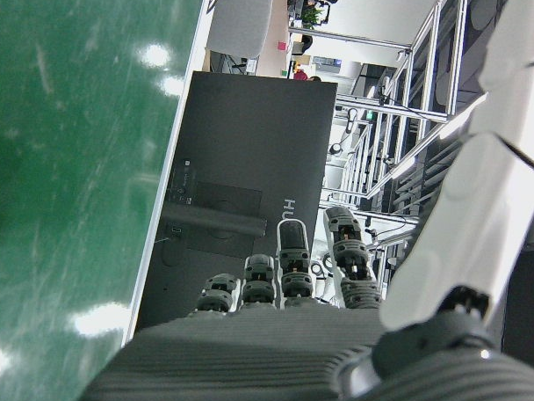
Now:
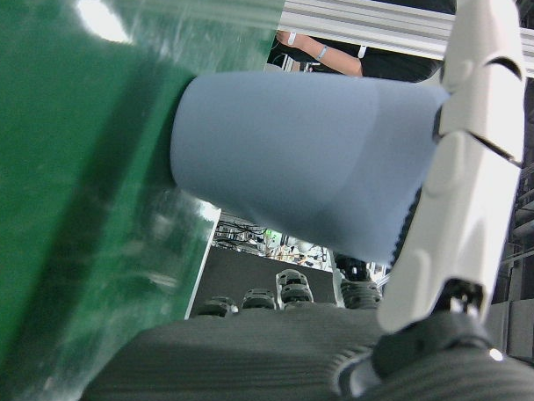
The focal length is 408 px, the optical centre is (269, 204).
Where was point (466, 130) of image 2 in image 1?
moved
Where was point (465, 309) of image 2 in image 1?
on the gripper
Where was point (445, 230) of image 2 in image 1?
moved
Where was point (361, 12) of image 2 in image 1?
out of view
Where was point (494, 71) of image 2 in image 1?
moved
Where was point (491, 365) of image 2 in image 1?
on the gripper
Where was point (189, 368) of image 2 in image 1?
on the gripper
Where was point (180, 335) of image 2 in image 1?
on the gripper
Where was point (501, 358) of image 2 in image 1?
on the gripper
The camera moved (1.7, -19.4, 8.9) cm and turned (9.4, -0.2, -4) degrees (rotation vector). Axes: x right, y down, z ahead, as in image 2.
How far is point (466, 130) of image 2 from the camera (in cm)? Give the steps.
Same point in image 1: it moved, so can't triangulate
Estimated depth ≈ 7.5 cm
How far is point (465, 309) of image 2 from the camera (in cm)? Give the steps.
Same point in image 1: it moves with the camera, so can't triangulate
Estimated depth ≈ 6.9 cm
